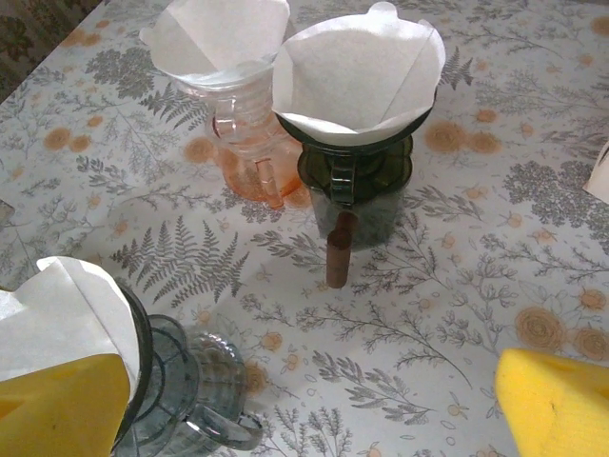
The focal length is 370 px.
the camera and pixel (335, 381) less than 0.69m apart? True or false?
True
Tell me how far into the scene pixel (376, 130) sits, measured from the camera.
About 20.6cm
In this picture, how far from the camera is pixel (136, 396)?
About 17.2cm
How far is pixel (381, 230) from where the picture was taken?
About 34.9cm
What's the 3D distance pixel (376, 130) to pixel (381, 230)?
About 15.7cm
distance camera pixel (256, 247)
About 39.1cm
